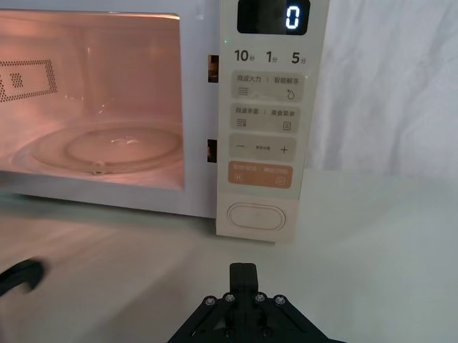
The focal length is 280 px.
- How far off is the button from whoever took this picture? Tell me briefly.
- Roughly 279 millimetres.
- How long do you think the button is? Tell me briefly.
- Roughly 58 millimetres at its longest.
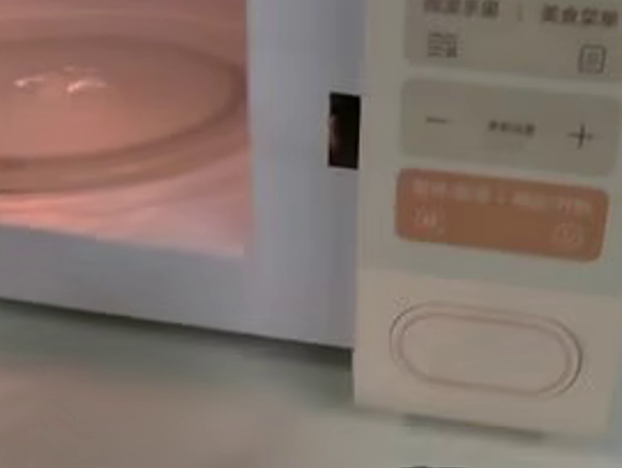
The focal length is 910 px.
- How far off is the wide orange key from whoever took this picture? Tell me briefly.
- Roughly 256 millimetres.
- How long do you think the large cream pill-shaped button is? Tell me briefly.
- Roughly 58 millimetres at its longest.
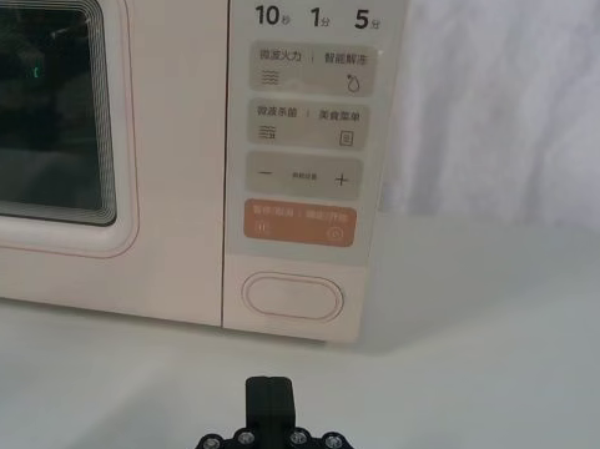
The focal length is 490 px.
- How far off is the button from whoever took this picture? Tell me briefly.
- Roughly 279 millimetres.
